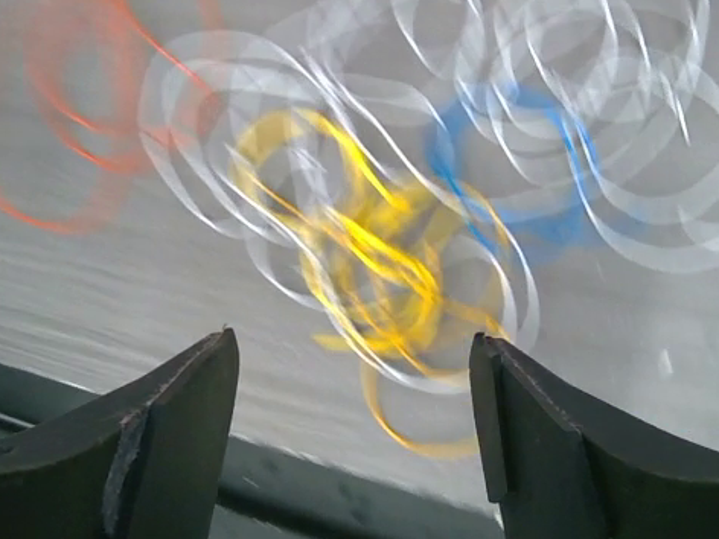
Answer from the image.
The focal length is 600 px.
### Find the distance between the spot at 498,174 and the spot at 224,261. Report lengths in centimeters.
~16 centimeters

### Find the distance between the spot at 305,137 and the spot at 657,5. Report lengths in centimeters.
~19 centimeters

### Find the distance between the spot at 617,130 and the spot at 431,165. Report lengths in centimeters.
~9 centimeters

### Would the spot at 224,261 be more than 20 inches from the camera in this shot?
no

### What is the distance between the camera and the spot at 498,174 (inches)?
~12 inches

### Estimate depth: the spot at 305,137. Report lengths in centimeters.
~33 centimeters

